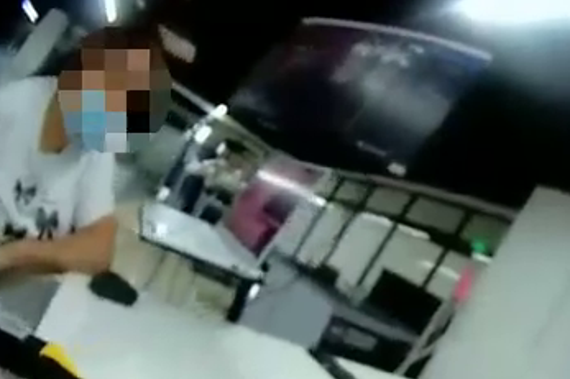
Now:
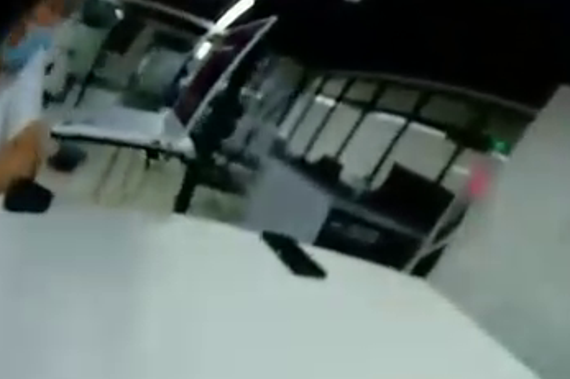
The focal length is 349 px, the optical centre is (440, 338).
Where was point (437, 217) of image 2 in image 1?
[427, 322]
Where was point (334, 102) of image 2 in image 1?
[324, 203]
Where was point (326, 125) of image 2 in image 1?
[316, 227]
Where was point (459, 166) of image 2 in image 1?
[445, 269]
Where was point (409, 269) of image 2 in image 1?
[402, 373]
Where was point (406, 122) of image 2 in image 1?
[393, 225]
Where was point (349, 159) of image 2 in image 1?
[342, 264]
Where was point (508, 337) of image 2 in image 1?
out of view
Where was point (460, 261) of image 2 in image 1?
[449, 363]
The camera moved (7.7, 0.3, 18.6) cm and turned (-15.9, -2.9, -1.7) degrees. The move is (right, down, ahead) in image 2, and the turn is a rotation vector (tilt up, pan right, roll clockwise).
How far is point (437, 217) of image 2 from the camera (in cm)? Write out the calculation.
In image 1: (427, 322)
Lens distortion: too large to triangulate
Depth ≈ 273.5 cm
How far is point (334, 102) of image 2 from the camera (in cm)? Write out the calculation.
In image 1: (324, 203)
Lens distortion: too large to triangulate
Depth ≈ 396.1 cm
